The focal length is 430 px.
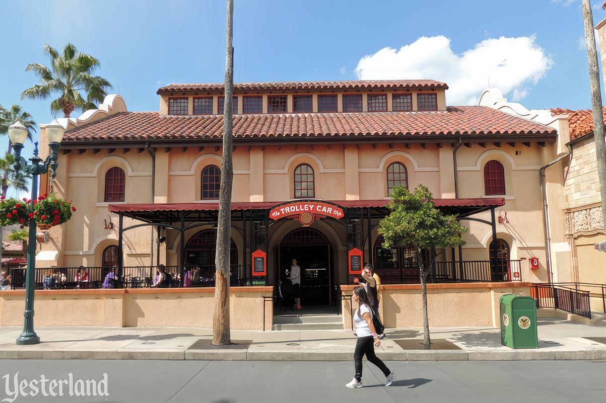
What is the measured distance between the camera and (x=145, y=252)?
17234 mm

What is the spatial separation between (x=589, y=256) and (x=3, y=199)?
757 inches

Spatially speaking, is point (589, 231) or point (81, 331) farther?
point (589, 231)

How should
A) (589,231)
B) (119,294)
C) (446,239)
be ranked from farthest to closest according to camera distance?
1. (589,231)
2. (119,294)
3. (446,239)

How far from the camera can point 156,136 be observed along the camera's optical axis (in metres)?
17.2

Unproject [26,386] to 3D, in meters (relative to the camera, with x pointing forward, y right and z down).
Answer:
(7.11, -4.56, 3.06)

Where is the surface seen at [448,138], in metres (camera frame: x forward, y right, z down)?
(17.36, 5.84, -2.55)

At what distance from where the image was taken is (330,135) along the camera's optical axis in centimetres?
1712

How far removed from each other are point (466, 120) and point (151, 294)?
1474 centimetres

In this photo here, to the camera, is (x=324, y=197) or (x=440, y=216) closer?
(x=440, y=216)

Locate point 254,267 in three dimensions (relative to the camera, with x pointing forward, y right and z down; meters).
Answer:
(13.04, -1.46, 1.99)

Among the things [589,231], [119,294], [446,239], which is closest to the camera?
[446,239]

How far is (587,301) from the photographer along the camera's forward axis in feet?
45.2

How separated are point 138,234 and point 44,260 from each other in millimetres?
3580

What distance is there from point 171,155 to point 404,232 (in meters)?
11.2

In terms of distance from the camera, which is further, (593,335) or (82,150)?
(82,150)

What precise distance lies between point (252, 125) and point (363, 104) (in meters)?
5.75

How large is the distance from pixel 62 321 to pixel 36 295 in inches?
46.0

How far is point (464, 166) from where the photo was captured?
17.8 m

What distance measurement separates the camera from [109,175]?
1814 centimetres

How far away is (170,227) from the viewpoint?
13266mm

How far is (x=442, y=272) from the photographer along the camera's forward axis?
54.9 ft

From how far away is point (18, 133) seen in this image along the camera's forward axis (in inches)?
415
